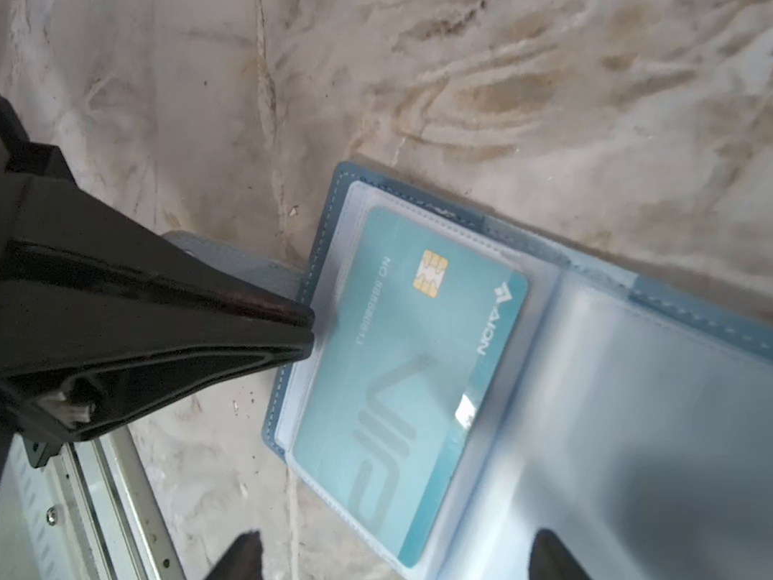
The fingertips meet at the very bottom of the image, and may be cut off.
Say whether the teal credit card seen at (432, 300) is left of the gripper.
no

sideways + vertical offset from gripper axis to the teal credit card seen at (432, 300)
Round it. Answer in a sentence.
It's 1 centimeter right and 2 centimeters up in the gripper's frame.

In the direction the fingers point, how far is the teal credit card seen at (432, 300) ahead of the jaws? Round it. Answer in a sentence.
The along-axis distance from the fingertips to the teal credit card seen at (432, 300) works out to 6 centimeters.

